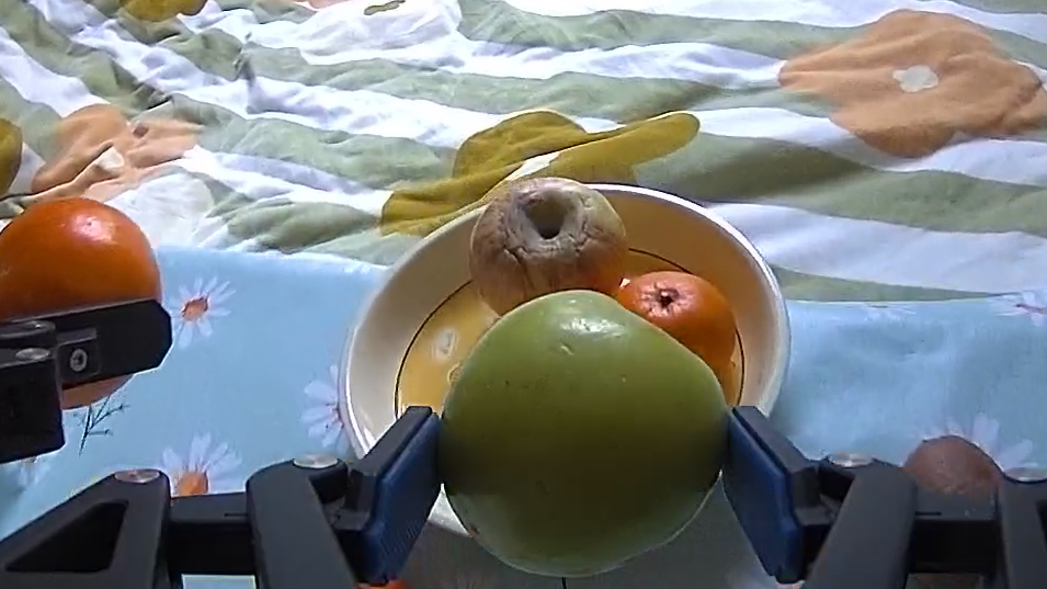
Of the orange at 61,255 and the wrinkled apple at 549,235, the one farther from the camera is the wrinkled apple.
The green apple at 585,428 is roughly 4.5 centimeters across.
Out of the bowl and the green apple at 585,428, the one further from the camera is the bowl.
